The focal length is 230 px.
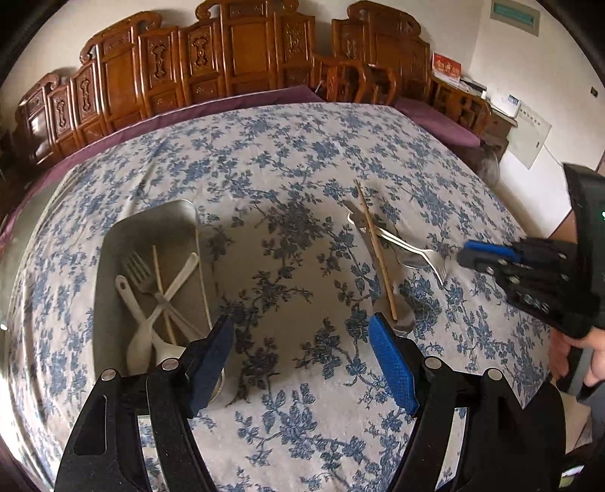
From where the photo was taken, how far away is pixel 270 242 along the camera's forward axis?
10.46 inches

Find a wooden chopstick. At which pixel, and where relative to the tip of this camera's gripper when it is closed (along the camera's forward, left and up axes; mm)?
[376,249], offset (124, -85, 44)

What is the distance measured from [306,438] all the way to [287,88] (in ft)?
4.28

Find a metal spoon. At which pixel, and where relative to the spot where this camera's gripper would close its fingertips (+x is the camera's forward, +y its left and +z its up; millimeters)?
(401,322), offset (84, -100, -31)

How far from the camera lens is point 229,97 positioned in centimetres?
90.0

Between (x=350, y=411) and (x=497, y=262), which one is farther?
(x=350, y=411)

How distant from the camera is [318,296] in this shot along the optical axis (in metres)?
0.23

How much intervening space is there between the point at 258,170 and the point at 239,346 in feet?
0.88

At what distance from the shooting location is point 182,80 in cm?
79.3

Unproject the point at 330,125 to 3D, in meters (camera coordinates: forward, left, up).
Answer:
(0.466, -0.064, 0.301)

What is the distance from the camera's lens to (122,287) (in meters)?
0.20

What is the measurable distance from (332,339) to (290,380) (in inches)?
2.15

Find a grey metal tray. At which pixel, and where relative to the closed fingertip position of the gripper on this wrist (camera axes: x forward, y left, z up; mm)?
[113, 242], offset (73, 217, 52)

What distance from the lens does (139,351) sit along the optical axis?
16.7cm

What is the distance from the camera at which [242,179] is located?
0.33 metres

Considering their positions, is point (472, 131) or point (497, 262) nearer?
point (497, 262)

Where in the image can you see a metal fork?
[425, 254]

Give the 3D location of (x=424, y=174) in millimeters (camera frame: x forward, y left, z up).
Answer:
(375, -230, 156)

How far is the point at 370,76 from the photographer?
579 mm

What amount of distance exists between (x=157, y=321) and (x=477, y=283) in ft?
1.26

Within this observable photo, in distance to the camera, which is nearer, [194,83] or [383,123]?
[383,123]
